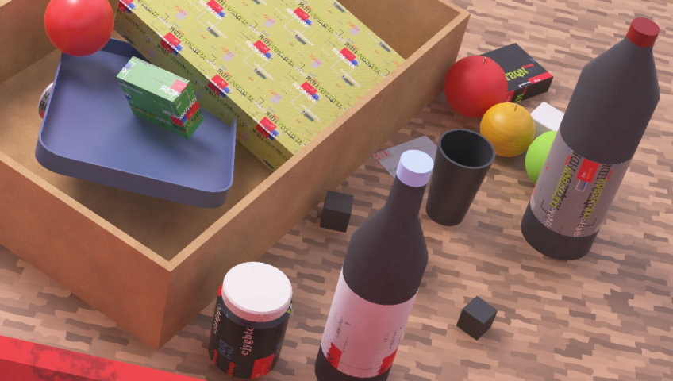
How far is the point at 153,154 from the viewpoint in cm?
150.6

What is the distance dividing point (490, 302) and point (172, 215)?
36.7 cm

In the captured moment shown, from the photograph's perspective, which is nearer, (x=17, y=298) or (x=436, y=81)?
(x=17, y=298)

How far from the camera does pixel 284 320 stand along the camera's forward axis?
134.4cm

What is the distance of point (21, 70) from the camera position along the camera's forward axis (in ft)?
5.43

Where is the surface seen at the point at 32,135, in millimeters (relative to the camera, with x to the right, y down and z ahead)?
(-349, -63, 1580)

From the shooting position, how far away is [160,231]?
1510mm

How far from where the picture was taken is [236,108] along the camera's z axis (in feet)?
5.15

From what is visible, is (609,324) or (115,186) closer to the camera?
(115,186)

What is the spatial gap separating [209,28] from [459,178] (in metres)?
0.34

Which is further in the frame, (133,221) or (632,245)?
(632,245)

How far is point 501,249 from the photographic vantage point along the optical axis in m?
1.60

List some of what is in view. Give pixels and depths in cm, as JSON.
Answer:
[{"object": "box", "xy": [160, 97], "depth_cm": 147.8}, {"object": "cube", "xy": [336, 211], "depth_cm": 154.6}]

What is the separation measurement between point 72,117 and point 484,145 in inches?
18.33

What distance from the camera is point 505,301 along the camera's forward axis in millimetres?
1538

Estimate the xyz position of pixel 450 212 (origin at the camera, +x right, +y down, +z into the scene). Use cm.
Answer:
(13.2, 2.5, 158.8)

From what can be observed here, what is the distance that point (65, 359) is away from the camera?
3.182 feet

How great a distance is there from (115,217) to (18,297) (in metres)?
0.15
